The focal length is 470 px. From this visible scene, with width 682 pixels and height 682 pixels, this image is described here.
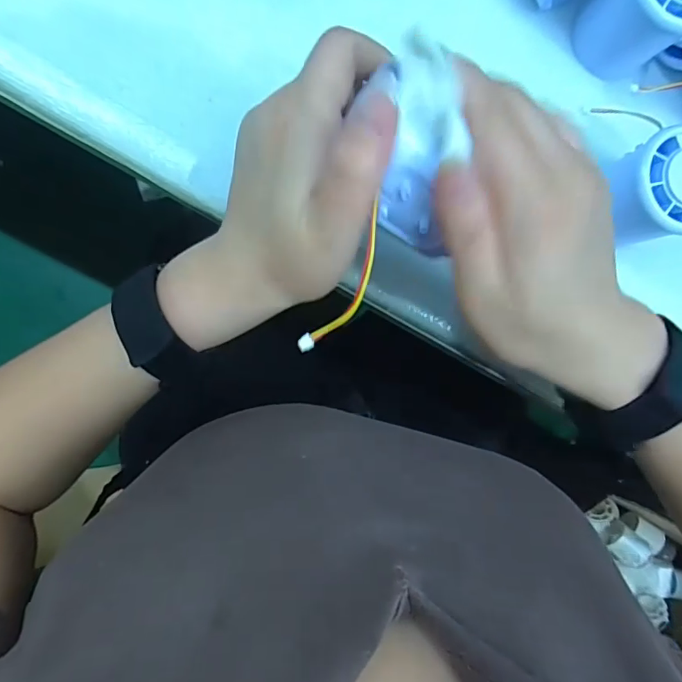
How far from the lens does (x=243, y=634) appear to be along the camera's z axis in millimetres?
125

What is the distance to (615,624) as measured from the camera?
0.15 metres

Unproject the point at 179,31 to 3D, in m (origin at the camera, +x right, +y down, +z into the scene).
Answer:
(-0.087, -0.165, 0.258)

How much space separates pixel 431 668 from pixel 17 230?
1137 millimetres

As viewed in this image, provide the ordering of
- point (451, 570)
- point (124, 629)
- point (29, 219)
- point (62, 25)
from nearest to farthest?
point (124, 629) < point (451, 570) < point (62, 25) < point (29, 219)

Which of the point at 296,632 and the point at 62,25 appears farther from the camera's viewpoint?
the point at 62,25

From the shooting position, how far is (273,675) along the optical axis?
0.12 metres

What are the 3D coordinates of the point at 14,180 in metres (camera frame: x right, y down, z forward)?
(-0.650, -0.317, 0.952)

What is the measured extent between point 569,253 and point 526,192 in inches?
0.98

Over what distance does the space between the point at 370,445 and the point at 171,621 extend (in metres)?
0.09

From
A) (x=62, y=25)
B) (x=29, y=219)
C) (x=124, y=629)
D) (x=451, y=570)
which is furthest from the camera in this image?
(x=29, y=219)

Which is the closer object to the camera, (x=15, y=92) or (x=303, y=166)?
(x=303, y=166)

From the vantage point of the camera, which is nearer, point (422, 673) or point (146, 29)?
point (422, 673)

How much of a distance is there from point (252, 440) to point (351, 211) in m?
0.09

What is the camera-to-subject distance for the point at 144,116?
255mm

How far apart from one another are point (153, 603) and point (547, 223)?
16.5 centimetres

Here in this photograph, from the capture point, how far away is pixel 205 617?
12.8cm

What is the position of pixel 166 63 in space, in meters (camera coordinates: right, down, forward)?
(-0.093, -0.148, 0.256)

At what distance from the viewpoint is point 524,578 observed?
0.514 feet

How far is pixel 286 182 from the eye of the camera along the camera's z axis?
0.552ft

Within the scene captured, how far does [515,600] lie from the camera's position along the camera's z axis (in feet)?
0.49

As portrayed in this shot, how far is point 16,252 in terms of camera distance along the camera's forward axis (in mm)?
986

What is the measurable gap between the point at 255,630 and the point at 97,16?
294mm
